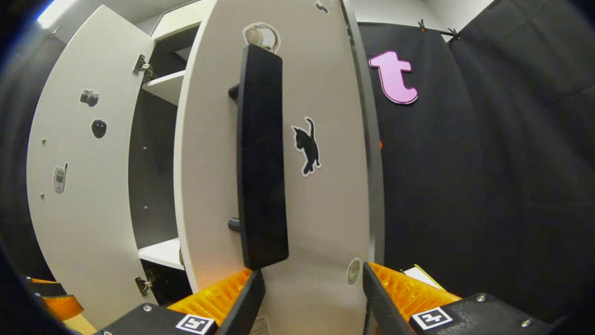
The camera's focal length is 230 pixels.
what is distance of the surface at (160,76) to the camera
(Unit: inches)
18.7 in
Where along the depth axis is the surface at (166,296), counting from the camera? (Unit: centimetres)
42.0 cm
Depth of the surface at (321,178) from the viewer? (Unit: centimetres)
20.8 cm
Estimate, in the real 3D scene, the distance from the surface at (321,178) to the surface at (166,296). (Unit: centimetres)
58.6 cm
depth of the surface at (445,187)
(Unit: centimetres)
72.1 cm
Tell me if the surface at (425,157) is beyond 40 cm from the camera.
yep
